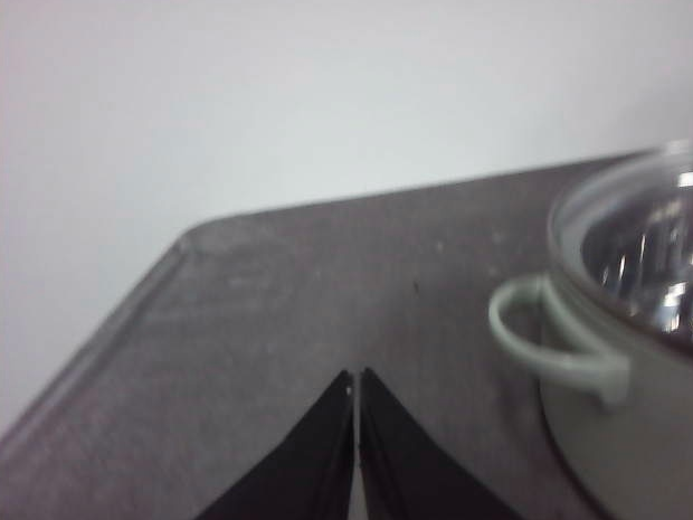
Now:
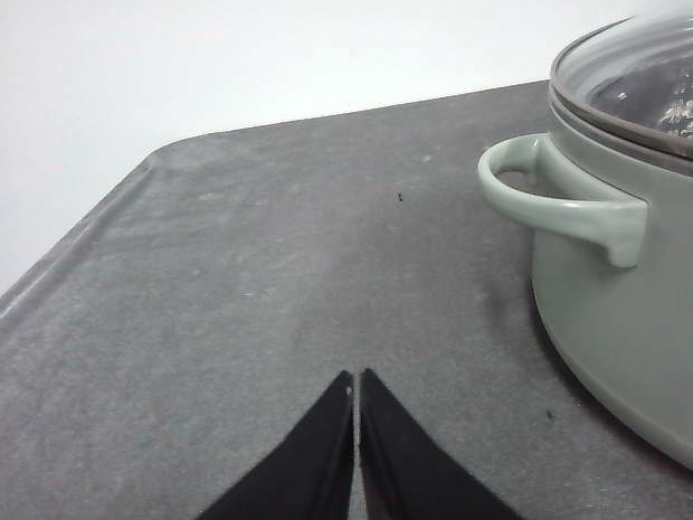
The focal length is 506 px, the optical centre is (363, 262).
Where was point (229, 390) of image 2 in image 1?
hidden
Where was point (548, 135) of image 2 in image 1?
[548, 280]
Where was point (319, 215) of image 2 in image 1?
[341, 303]
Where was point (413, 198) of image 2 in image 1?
[428, 288]
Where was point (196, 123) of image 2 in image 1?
[223, 205]
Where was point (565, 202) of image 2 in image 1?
[562, 359]
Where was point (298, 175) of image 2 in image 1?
[321, 260]
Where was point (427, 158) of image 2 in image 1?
[440, 246]
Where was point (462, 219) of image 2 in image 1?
[474, 312]
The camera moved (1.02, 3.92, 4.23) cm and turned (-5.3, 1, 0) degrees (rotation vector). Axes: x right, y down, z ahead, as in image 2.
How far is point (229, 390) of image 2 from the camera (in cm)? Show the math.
In image 1: hidden, so can't triangulate
Depth by eye ≈ 30.5 cm
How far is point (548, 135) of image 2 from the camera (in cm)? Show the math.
In image 1: (548, 280)
Lens distortion: small
Corrected for the turn = (548, 280) rotated by (5.3, -1, 0) degrees = (538, 233)
Parallax in y = 233 - 135 = 98 px
Pixels from centre = 233 - 262 = -29 px
Depth = (focal length × move down - pixels from centre × move ahead) / parallax = (506 × 3.92 - (-29) × 4.23) / 98 = (1983.52 - (-122.67)) / 98 = 2106.19 / 98 = 21.5 cm
